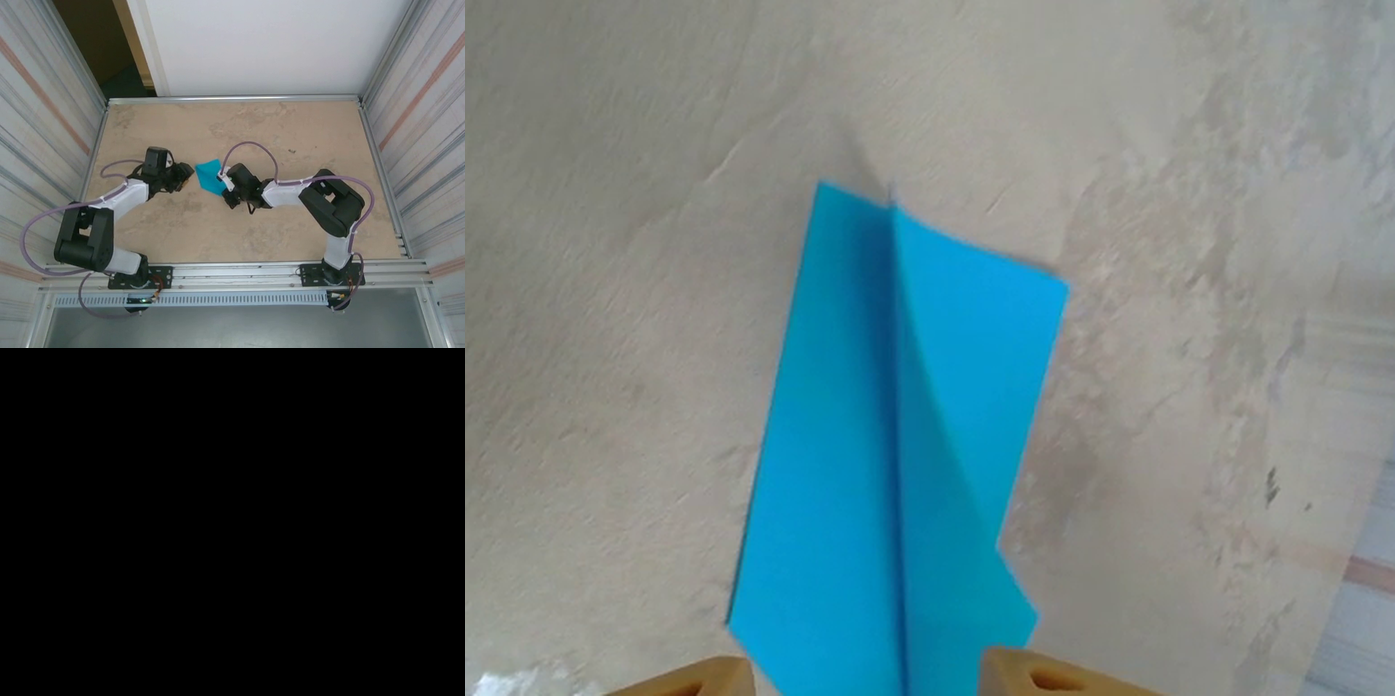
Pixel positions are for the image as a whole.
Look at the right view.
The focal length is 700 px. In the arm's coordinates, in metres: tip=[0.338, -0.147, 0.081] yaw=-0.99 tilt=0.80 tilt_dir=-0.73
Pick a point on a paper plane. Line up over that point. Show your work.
Paper plane: at (889, 487)
Where the gripper would land: (633, 538)
Error right in the image ≈ 0.070 m
Error up in the image ≈ -0.006 m (measured in the arm's xy plane; from this camera angle, the point appears above the landing spot)
Image right, in the arm's axes = (cos(yaw), sin(yaw)) = (cos(-0.99), sin(-0.99)) = (0.549, -0.836)
Image up, in the arm's axes = (-sin(yaw), cos(yaw)) = (0.836, 0.549)
Move = error right · image right + error up · image up = 0.070 · (0.549, -0.836) + (-0.006) · (0.836, 0.549) = (0.033, -0.062) m
Target = tip + move = (0.338, -0.147) + (0.033, -0.062) = (0.371, -0.209) m
Length of the move = √(0.033² + (-0.062)²) = 0.070 m
Lined up to begin with (within 0.02 m)? 0.070 ≥ 0.02, so no
